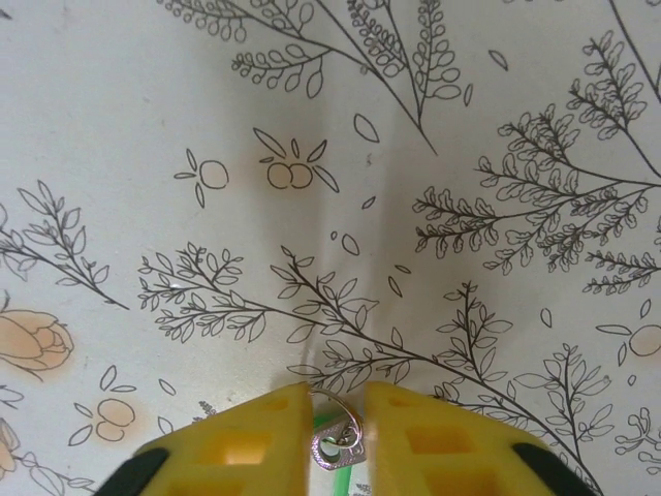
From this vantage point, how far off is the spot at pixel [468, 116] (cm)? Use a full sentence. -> From the lens, the spot at pixel [468, 116] is about 7.7 centimeters away.
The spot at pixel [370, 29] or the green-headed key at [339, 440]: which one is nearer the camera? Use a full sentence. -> Of the two, the spot at pixel [370, 29] and the green-headed key at [339, 440], the one nearest the camera is the spot at pixel [370, 29].
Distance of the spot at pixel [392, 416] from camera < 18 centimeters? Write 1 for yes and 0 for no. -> 1
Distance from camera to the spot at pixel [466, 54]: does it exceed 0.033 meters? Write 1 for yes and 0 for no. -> 1
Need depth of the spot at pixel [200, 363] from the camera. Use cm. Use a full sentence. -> The estimated depth of the spot at pixel [200, 363] from the camera is 9.3 centimeters.
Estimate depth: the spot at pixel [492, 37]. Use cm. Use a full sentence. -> The range from the camera to the spot at pixel [492, 37] is 7.3 centimeters.
